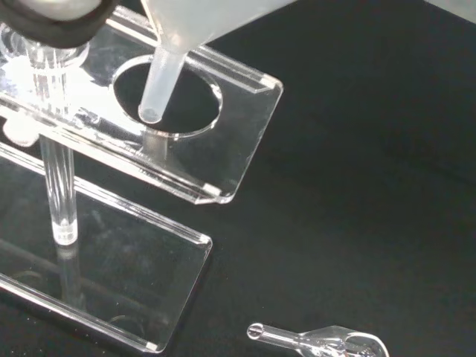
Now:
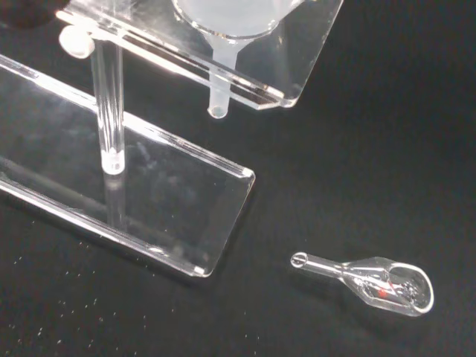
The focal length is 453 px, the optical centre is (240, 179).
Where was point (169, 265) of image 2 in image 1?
[121, 341]
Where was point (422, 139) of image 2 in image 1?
[377, 201]
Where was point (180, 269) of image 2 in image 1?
[132, 345]
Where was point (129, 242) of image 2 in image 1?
[79, 317]
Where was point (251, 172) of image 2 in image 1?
[208, 239]
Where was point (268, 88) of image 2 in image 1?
[204, 186]
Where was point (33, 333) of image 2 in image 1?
out of view
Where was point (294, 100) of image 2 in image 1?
[230, 196]
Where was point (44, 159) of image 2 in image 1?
out of view
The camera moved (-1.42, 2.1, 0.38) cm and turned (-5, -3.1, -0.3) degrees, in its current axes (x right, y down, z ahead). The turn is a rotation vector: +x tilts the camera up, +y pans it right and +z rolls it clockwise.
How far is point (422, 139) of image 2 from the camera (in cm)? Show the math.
Same point in image 1: (377, 201)
Lens distortion: small
With the camera's turn undone = (377, 201) rotated by (5, 3.1, 0.3) degrees = (404, 162)
Disparity in y = 162 - 139 = 23 px
Pixels from centre = 162 - 179 = -17 px
Depth = (focal length × move down - pixels from centre × move ahead) / disparity = (453 × 2.1 - (-17) × 0.38) / 23 = (951.3 - (-6.46)) / 23 = 957.76 / 23 = 41.6 cm
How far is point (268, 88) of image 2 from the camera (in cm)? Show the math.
Same point in image 1: (204, 186)
Lens distortion: small
With the camera's turn undone = (204, 186) rotated by (5, 3.1, 0.3) degrees = (229, 146)
Disparity in y = 146 - 88 = 58 px
Pixels from centre = 146 - 179 = -33 px
Depth = (focal length × move down - pixels from centre × move ahead) / disparity = (453 × 2.1 - (-33) × 0.38) / 58 = (951.3 - (-12.54)) / 58 = 963.84 / 58 = 16.6 cm
